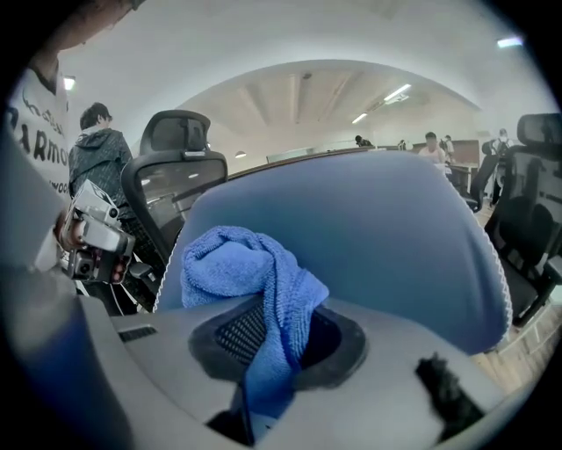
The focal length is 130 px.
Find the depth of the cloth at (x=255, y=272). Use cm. Roughly 9.6 centimeters.
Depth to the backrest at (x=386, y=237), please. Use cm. Roughly 8.9 centimeters from the viewpoint.
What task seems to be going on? A gripper seems to be handling a cloth, though the exact task isn't clear.
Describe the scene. A fisheye view shows a large indoor room with a pale curved ceiling, bright ceiling lights and several people. In the foreground, a blue towel hangs over a dark opening in a grey surface, with a large blue-grey panel behind it. Black mesh office chairs stand on both sides, and a mechanical device is visible at the left.
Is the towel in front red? No, it's blue.
